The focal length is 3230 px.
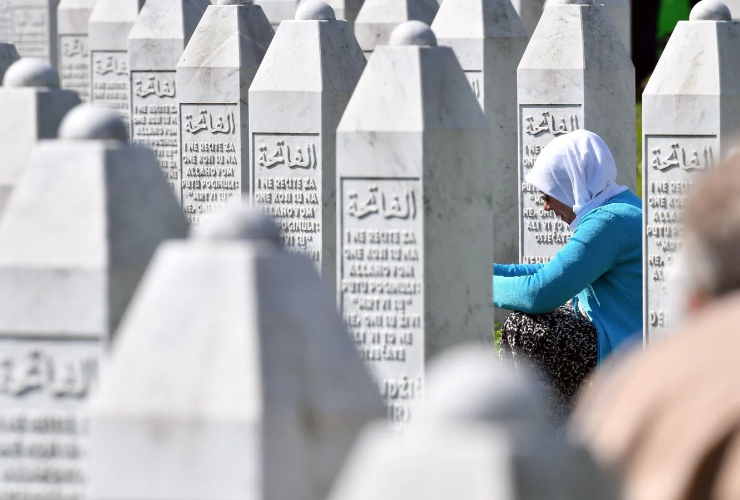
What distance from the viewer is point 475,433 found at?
14.4 ft

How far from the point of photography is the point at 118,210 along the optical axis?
7785 mm

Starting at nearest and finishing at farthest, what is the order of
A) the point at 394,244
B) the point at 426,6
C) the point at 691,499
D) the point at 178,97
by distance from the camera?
the point at 691,499 → the point at 394,244 → the point at 178,97 → the point at 426,6

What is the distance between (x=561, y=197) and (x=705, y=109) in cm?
85

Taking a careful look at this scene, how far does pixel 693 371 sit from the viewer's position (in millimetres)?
4664

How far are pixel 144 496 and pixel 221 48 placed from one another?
12.5 metres

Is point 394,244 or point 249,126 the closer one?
point 394,244

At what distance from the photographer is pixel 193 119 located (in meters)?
19.1

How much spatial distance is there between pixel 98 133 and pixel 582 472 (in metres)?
3.77

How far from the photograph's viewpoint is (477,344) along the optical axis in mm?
12148

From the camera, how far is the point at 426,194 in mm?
11891

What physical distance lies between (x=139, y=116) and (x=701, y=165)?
301 inches

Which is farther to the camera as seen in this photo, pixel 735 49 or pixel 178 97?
pixel 178 97

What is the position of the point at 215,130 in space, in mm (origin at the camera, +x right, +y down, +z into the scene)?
(-907, -700, 18937)

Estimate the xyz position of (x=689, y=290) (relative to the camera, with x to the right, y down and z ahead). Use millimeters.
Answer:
(536, 68, 5418)

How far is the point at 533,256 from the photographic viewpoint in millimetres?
18547

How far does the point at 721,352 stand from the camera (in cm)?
469

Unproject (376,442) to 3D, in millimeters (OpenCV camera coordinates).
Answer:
(9, 288, 4828)

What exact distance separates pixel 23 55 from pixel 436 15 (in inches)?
506

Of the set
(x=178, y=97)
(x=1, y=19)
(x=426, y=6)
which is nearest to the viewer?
(x=178, y=97)

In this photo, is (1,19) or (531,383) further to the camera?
(1,19)

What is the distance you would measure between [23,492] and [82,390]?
1.01 feet

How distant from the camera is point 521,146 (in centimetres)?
1847
